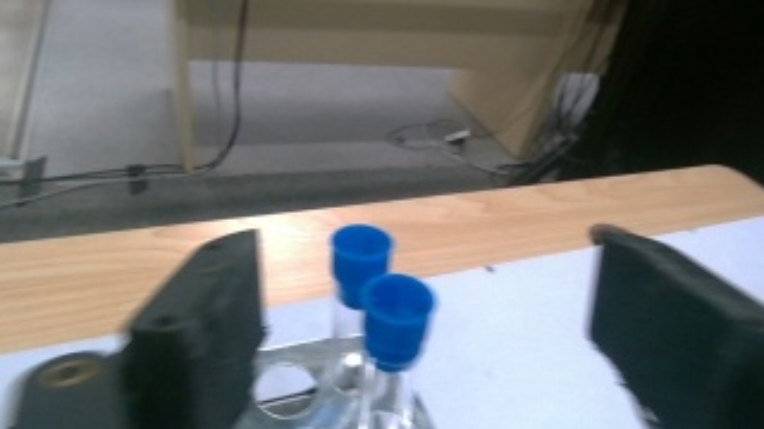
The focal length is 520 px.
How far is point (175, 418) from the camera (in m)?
0.069
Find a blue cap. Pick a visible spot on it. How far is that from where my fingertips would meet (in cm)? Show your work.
Where the fingertips would meet: pixel (420, 266), depth ≈ 11.2 cm
Blue cap: pixel (397, 294), depth ≈ 12.0 cm
Ahead = object depth − fingertip depth = 12.0 − 11.2 = 0.8 cm
Right of the fingertips ≈ -0.4 cm
Down from the fingertips ≈ 0.7 cm
Distance = √(ahead² + right² + down²) = √(0.8² + (-0.4)² + 0.7²) = 1.1 cm
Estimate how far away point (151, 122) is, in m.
1.688
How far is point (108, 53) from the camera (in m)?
2.027
